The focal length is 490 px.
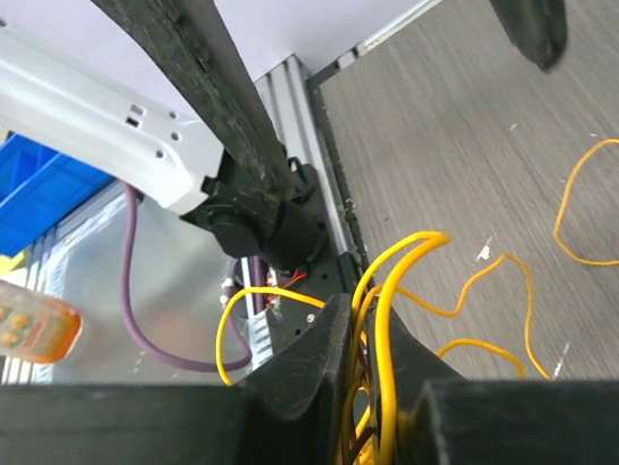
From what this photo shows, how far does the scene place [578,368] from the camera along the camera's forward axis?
0.30 metres

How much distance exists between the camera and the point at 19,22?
607 millimetres

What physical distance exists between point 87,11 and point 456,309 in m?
0.54

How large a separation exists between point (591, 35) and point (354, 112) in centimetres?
24.9

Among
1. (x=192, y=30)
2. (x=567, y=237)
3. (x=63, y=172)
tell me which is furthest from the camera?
(x=63, y=172)

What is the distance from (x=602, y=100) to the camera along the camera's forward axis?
1.235 ft

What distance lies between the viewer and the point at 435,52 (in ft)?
1.71

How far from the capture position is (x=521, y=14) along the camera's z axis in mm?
95

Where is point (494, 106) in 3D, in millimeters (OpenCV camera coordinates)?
(172, -117, 442)

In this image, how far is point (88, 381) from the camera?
2.072 feet

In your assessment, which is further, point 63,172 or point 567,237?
point 63,172

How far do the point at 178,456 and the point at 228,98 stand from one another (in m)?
0.07

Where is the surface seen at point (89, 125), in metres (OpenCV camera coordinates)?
(-0.145, -0.071, 0.347)

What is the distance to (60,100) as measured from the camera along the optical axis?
335 millimetres

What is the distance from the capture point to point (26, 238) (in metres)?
0.92

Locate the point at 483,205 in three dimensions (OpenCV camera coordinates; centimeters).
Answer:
(14.7, -2.3, 40.3)

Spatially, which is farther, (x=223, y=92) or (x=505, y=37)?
(x=505, y=37)

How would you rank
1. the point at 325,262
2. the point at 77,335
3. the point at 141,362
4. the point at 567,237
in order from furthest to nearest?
1. the point at 77,335
2. the point at 141,362
3. the point at 325,262
4. the point at 567,237

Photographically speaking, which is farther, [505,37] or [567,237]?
[505,37]

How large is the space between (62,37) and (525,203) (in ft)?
1.87

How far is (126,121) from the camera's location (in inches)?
14.31

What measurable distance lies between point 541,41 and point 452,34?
18.48 inches

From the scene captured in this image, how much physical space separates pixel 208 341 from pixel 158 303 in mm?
119
